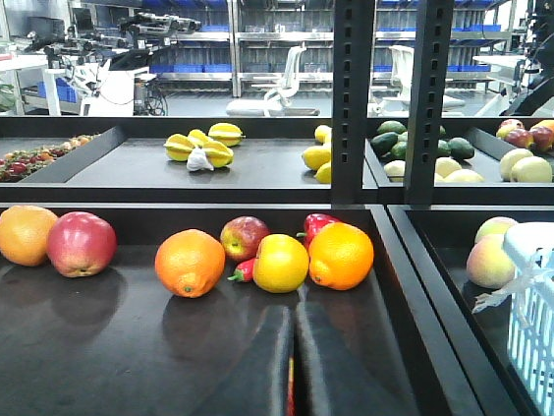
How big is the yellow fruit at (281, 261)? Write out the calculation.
Physical size ≈ 8.1 cm
Edges: (276, 292), (287, 235)
Size in the image = sqrt((287 - 276)^2 + (292 - 235)^2) = 58 px
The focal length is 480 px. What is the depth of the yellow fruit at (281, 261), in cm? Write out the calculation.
Depth = focal length * physical size / size in the image = 480 * 8.1 / 58 = 67.0 cm
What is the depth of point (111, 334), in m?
0.605
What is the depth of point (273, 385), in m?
0.080
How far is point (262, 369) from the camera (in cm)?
8.5
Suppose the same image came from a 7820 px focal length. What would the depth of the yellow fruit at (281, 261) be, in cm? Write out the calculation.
Depth = focal length * physical size / size in the image = 7820 * 8.1 / 58 = 1092.1 cm
